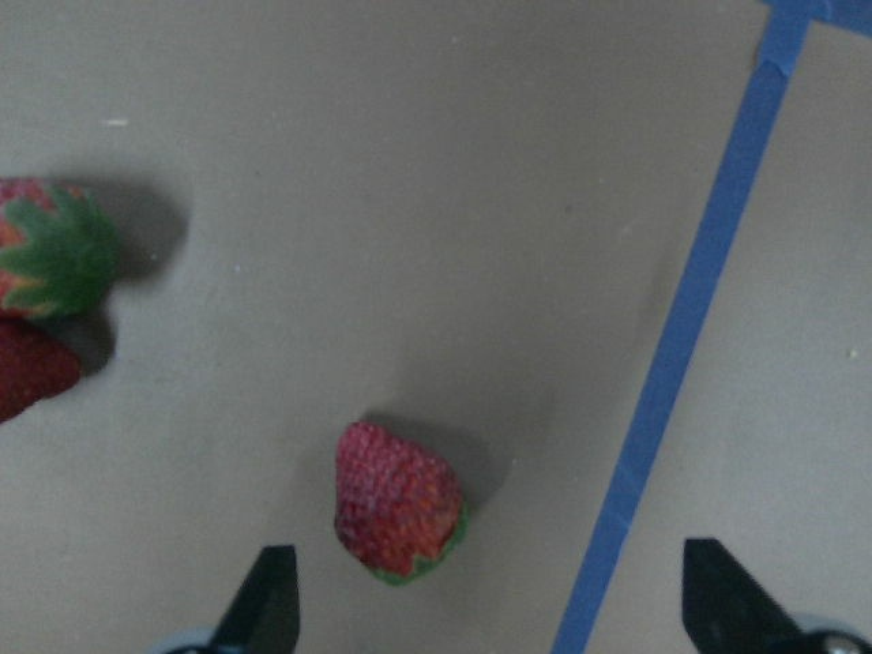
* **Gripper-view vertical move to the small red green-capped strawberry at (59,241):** up
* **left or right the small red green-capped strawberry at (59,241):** left
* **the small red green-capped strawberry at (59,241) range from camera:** 131 millimeters
